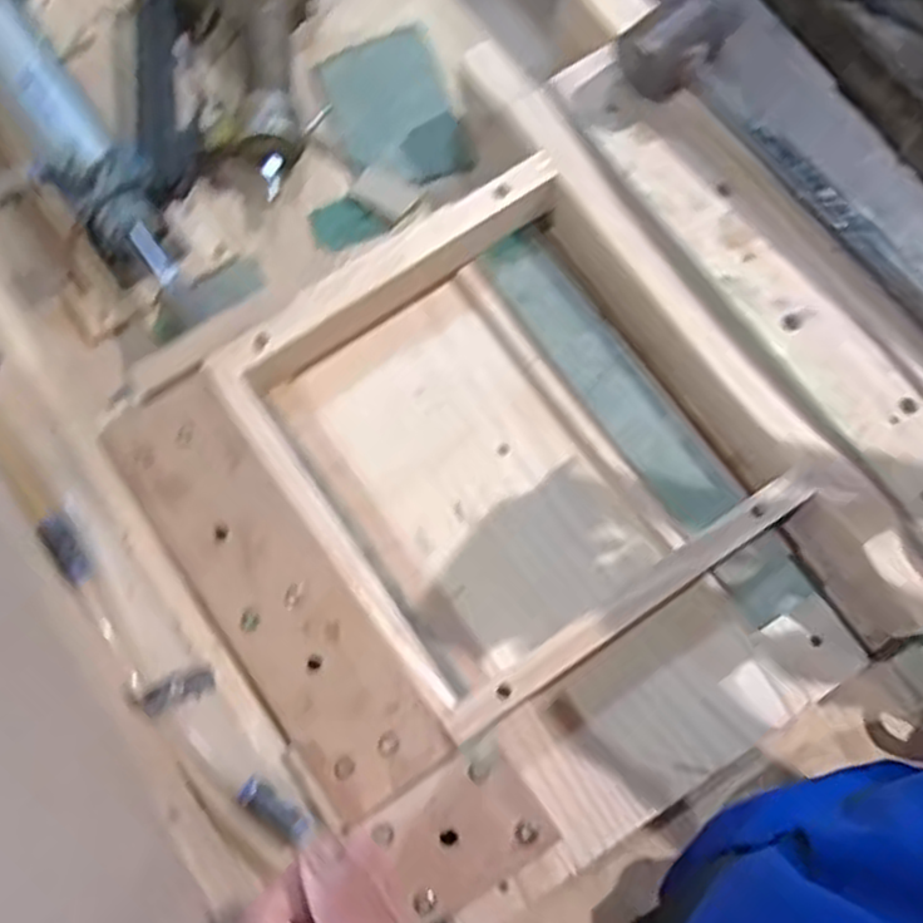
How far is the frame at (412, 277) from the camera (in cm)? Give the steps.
Edges: (368, 248), (639, 627)
Physical span: about 30.6 cm
Span in pixels = sqrt((639 - 368)^2 + (627 - 248)^2) = 466 px
Focal length: about 910 px
Distance = focal length * physical span / span in pixels = 910 * 30.6 / 466 = 59.8 cm
